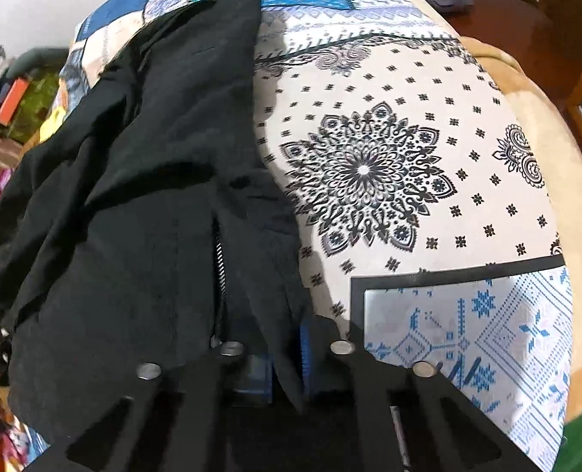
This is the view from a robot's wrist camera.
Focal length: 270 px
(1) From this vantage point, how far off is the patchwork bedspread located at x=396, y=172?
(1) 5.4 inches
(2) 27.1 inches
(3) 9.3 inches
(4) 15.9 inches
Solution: 1
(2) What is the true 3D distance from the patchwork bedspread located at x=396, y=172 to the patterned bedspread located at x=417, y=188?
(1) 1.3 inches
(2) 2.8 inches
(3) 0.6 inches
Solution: 3
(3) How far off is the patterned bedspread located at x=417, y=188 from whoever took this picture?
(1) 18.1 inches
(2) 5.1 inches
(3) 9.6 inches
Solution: 2
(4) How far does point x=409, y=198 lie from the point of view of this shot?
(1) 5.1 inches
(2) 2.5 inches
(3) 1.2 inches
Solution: 1
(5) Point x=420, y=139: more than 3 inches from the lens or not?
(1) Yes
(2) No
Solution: 1
